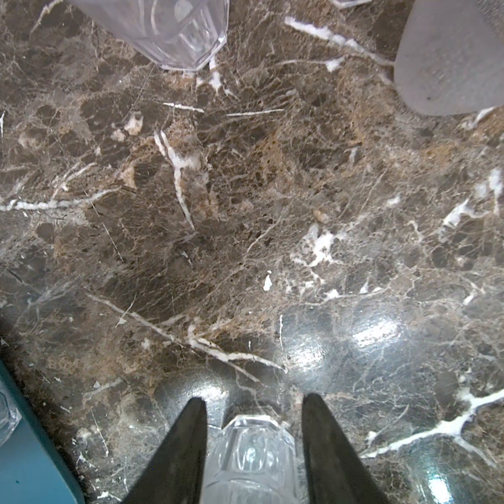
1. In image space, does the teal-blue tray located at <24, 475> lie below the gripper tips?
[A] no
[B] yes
[B] yes
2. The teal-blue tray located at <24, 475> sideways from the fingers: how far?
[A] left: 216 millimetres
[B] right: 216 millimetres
[A] left: 216 millimetres
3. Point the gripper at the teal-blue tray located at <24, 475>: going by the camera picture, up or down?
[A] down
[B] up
[A] down
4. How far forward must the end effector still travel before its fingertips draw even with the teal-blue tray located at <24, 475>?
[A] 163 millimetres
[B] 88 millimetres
[B] 88 millimetres
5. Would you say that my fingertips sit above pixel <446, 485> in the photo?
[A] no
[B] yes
[B] yes
